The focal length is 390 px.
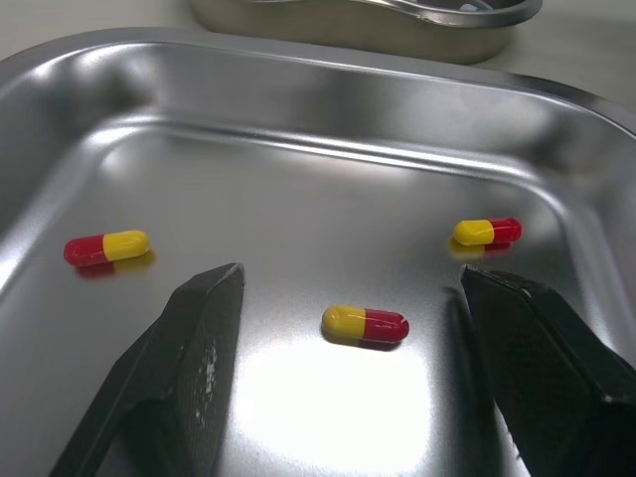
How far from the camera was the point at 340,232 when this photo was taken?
0.383ft

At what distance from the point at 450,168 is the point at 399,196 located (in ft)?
0.079

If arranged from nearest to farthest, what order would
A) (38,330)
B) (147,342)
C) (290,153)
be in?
(147,342) → (38,330) → (290,153)

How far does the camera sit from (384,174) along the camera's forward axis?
13.3cm

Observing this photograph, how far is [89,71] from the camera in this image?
0.125 meters

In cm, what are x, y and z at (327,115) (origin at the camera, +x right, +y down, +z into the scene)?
(0.2, -4.3, 13.5)

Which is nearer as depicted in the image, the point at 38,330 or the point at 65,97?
the point at 38,330

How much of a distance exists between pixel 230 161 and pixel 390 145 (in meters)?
0.055

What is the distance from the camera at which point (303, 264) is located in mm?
109

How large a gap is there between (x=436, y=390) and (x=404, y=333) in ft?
0.048

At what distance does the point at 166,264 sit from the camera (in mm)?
106

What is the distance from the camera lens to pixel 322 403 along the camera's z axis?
3.45 inches

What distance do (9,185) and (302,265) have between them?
0.083 metres

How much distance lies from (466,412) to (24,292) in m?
0.111

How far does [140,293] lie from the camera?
3.95 inches

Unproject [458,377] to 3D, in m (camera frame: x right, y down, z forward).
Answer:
(0.033, 0.033, 0.093)

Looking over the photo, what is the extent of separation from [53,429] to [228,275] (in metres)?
0.047

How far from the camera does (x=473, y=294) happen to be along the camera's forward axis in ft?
0.329

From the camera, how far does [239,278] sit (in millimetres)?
100

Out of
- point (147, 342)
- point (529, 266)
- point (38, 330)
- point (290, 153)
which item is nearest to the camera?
point (147, 342)

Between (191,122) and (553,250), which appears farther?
(191,122)

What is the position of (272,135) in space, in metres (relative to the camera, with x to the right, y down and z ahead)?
(-0.017, -0.037, 0.138)

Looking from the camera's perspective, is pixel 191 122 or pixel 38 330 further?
pixel 191 122
